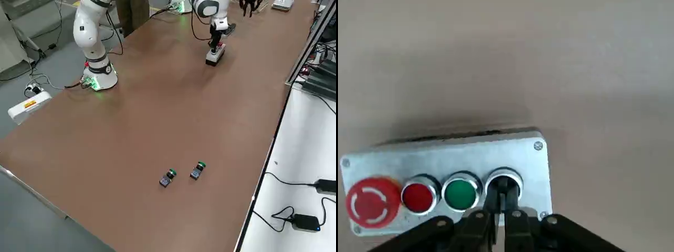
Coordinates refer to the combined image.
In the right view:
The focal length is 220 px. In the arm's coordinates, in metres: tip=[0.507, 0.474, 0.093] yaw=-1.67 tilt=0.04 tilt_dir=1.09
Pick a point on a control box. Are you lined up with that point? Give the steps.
Control box: at (472, 157)
Where the gripper would land: (512, 161)
Gap right in the picture ≈ -0.027 m
Gap up in the picture ≈ 0.024 m
Picture right, in the arm's axes = (cos(yaw), sin(yaw)) = (cos(-1.67), sin(-1.67)) = (-0.099, -0.995)
Picture up, in the arm's axes = (-sin(yaw), cos(yaw)) = (0.995, -0.099)
Move = gap right × picture right + gap up × picture up = -0.027 × (-0.099, -0.995) + 0.024 × (0.995, -0.099) = (0.027, 0.024) m
Target = tip + move = (0.507, 0.474) + (0.027, 0.024) = (0.534, 0.498) m
Distance to move = √(0.027² + 0.024²) = 0.036 m
Lined up (within 0.02 m)? 0.036 ≥ 0.02, so no
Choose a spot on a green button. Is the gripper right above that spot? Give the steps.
Green button: at (461, 194)
Where the gripper would land: (512, 161)
Gap right in the picture ≈ -0.033 m
Gap up in the picture ≈ -0.001 m
Picture right, in the arm's axes = (cos(yaw), sin(yaw)) = (cos(-1.67), sin(-1.67)) = (-0.099, -0.995)
Picture up, in the arm's axes = (-sin(yaw), cos(yaw)) = (0.995, -0.099)
Move = gap right × picture right + gap up × picture up = -0.033 × (-0.099, -0.995) + (-0.001) × (0.995, -0.099) = (0.002, 0.033) m
Target = tip + move = (0.507, 0.474) + (0.002, 0.033) = (0.509, 0.507) m
Distance to move = √(0.002² + 0.033²) = 0.033 m
Lined up (within 0.02 m)? 0.033 ≥ 0.02, so no
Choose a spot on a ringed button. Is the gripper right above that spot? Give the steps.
Ringed button: at (517, 176)
Where the gripper would land: (512, 161)
Gap right in the picture ≈ 0.009 m
Gap up in the picture ≈ 0.012 m, ignoring height (the point only appears below the landing spot because of the viewpoint)
Picture right, in the arm's axes = (cos(yaw), sin(yaw)) = (cos(-1.67), sin(-1.67)) = (-0.099, -0.995)
Picture up, in the arm's axes = (-sin(yaw), cos(yaw)) = (0.995, -0.099)
Move = gap right × picture right + gap up × picture up = 0.009 × (-0.099, -0.995) + 0.012 × (0.995, -0.099) = (0.011, -0.010) m
Target = tip + move = (0.507, 0.474) + (0.011, -0.010) = (0.518, 0.464) m
Distance to move = √(0.011² + (-0.010)²) = 0.015 m
Lined up (within 0.02 m)? 0.015 < 0.02, so yes
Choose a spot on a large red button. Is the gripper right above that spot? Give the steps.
Large red button: at (374, 202)
Where the gripper would land: (512, 161)
Gap right in the picture ≈ -0.095 m
Gap up in the picture ≈ -0.005 m
Picture right, in the arm's axes = (cos(yaw), sin(yaw)) = (cos(-1.67), sin(-1.67)) = (-0.099, -0.995)
Picture up, in the arm's axes = (-sin(yaw), cos(yaw)) = (0.995, -0.099)
Move = gap right × picture right + gap up × picture up = -0.095 × (-0.099, -0.995) + (-0.005) × (0.995, -0.099) = (0.004, 0.095) m
Target = tip + move = (0.507, 0.474) + (0.004, 0.095) = (0.511, 0.569) m
Distance to move = √(0.004² + 0.095²) = 0.095 m
Lined up (within 0.02 m)? 0.095 ≥ 0.02, so no
